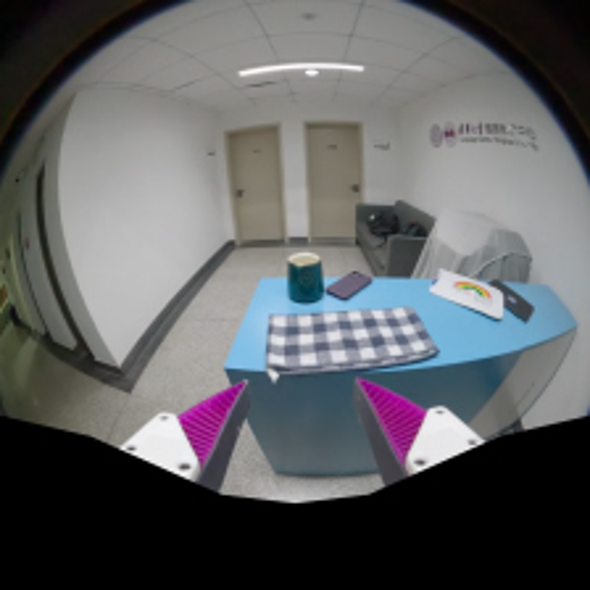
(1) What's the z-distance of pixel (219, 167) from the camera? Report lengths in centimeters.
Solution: Pixel (219, 167) appears at a camera distance of 342.8 centimeters.
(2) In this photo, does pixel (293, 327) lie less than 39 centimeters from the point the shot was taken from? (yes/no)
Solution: no
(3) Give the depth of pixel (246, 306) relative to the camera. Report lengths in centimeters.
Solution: The z-distance from the camera to pixel (246, 306) is 237.9 centimeters.
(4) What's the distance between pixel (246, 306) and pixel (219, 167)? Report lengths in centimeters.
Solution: From pixel (246, 306) to pixel (219, 167) it is 269.3 centimeters.
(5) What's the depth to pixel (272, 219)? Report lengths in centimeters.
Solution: In this image, the depth of pixel (272, 219) is roughly 401.7 centimeters.
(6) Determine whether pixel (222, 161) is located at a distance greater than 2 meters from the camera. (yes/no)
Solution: yes
